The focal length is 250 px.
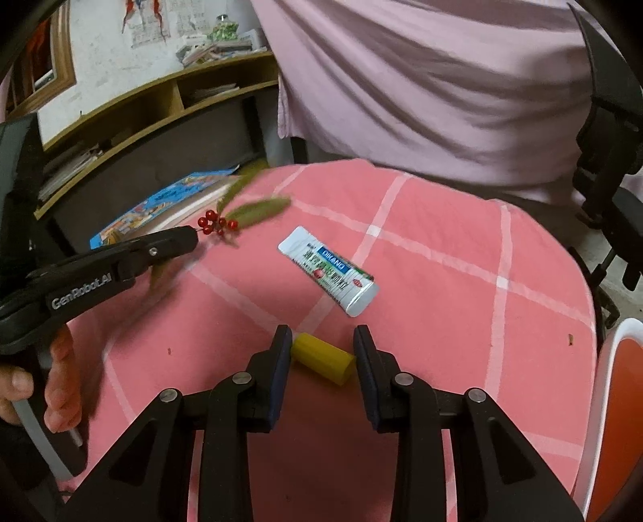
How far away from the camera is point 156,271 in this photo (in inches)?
5.66

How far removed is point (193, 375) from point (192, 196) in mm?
199

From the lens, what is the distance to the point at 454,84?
20.58 inches

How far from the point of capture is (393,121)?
725 mm

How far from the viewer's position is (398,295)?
0.14 m

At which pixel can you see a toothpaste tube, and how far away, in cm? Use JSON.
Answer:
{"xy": [328, 270], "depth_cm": 15.2}

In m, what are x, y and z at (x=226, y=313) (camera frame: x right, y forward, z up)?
(-0.055, 0.136, -0.027)

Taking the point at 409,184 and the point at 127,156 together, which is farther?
the point at 127,156

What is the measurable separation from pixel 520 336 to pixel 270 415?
0.465 ft

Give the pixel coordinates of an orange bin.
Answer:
(619, 402)

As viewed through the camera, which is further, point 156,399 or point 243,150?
point 243,150

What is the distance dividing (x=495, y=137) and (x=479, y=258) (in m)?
0.75

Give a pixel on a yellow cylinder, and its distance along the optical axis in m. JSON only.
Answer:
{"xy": [324, 358], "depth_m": 0.104}

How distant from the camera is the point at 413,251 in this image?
16.2cm

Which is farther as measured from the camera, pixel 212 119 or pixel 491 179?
pixel 212 119

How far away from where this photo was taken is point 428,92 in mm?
593

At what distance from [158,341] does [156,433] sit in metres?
0.09

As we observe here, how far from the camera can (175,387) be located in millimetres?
104

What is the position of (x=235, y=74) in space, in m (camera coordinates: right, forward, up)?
(-0.343, 0.732, 0.787)

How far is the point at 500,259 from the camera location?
145 mm
